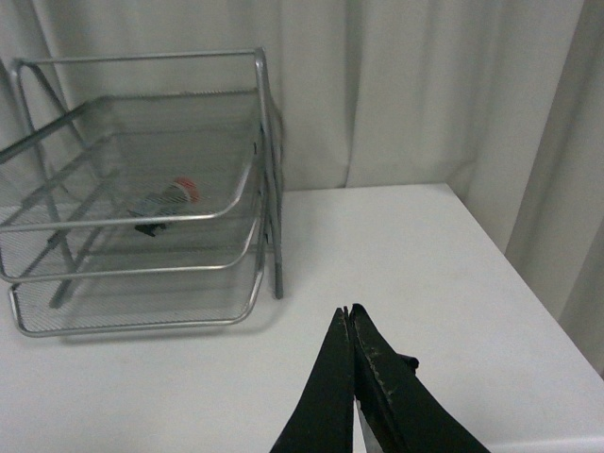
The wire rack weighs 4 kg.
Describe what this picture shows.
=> A metal wire rack with a small red-and-grey item inside stands on a white surface in front of pale curtains, with dark gripper fingers at the bottom edge.
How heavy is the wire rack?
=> The wire rack weighs 4 kg.
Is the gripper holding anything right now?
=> Nothing clearly visible
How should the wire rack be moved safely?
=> Keep it level and steady
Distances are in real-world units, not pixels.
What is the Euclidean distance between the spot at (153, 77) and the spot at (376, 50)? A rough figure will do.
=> Somewhere around 33 centimeters.
